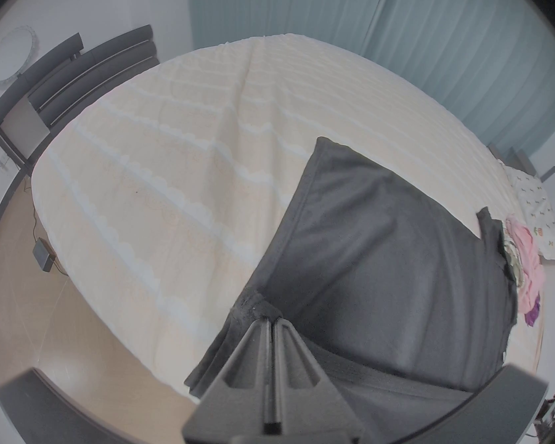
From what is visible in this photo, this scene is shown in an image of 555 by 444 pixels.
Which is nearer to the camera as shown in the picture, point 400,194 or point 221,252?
point 221,252

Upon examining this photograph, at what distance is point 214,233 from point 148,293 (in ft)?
0.271

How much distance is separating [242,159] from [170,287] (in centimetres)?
16.0

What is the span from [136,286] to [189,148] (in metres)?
0.172

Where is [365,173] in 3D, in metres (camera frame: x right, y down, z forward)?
(0.117, -0.065, 0.212)

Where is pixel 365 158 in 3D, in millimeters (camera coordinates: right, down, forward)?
(123, -91, 221)

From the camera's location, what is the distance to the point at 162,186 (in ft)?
0.552

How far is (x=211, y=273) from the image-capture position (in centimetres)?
13.6

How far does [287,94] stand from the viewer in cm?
29.1

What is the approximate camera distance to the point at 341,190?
195 millimetres

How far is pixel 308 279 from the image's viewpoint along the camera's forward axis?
14.2 centimetres

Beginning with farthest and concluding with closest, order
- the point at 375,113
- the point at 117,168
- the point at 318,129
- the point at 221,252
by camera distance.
the point at 375,113 → the point at 318,129 → the point at 117,168 → the point at 221,252

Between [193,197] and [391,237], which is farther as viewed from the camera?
[391,237]

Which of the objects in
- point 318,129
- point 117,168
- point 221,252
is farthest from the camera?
point 318,129

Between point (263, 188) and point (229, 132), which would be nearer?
point (263, 188)

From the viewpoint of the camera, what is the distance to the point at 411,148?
0.942 ft

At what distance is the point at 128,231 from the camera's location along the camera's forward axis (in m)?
0.141

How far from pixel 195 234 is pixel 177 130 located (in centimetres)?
17.6

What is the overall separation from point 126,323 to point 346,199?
0.260m

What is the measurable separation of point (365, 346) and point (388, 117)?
0.451 metres

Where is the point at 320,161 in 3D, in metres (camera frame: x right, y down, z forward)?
(0.054, -0.076, 0.209)

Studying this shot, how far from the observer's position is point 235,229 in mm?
160

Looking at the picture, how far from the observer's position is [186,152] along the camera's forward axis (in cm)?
19.4
